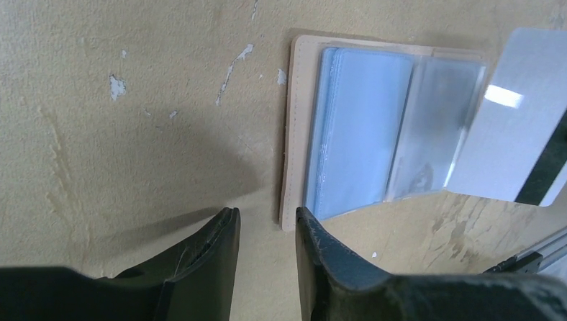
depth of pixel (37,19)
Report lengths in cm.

Pixel (37,19) sits about 9.7 cm away.

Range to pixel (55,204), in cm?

Close to 11.6 cm.

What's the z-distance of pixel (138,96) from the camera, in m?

Its depth is about 0.119 m.

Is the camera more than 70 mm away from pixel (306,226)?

Yep.

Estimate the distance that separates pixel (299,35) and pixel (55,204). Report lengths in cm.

Around 12.4 cm.

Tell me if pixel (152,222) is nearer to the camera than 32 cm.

Yep.

